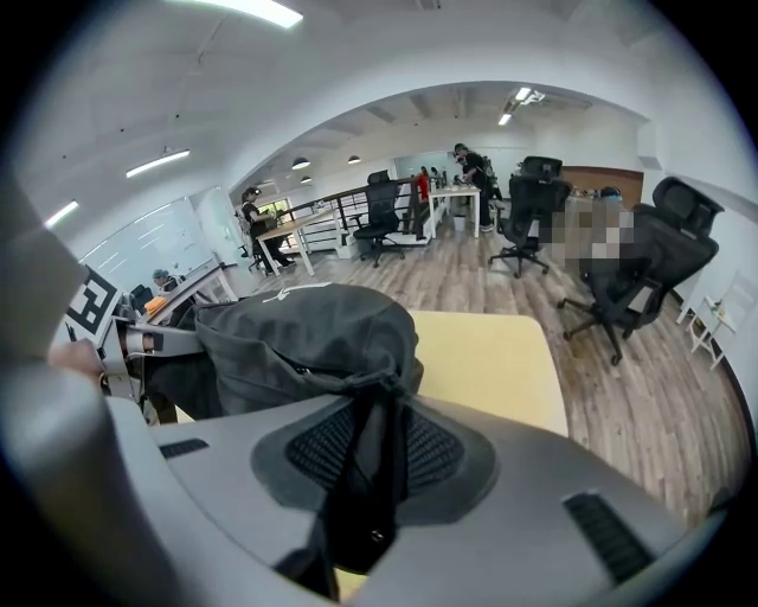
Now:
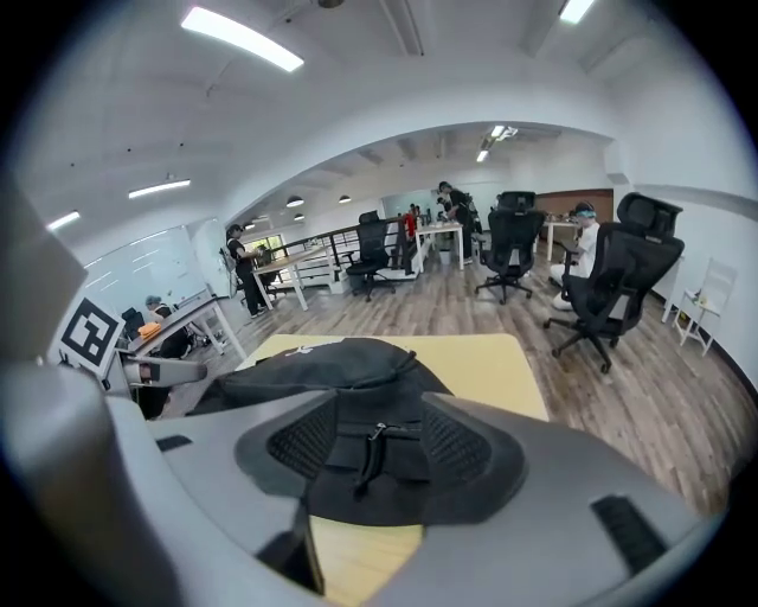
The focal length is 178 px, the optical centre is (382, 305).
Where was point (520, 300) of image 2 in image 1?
[536, 275]
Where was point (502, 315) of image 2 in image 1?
[515, 289]
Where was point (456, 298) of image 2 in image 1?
[468, 267]
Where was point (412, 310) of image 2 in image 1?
[421, 277]
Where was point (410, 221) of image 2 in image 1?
[423, 183]
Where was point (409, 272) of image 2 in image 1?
[420, 237]
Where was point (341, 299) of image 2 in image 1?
[349, 264]
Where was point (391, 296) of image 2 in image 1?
[400, 262]
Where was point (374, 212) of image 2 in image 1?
[385, 172]
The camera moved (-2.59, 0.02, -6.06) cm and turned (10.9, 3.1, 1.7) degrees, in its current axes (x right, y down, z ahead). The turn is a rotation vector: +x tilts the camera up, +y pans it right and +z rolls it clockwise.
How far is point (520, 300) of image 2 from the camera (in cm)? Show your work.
In image 1: (536, 275)
Lens distortion: too large to triangulate
Depth: about 172.0 cm
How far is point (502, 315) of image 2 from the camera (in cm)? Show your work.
In image 1: (515, 289)
Lens distortion: too large to triangulate
Depth: about 155.7 cm
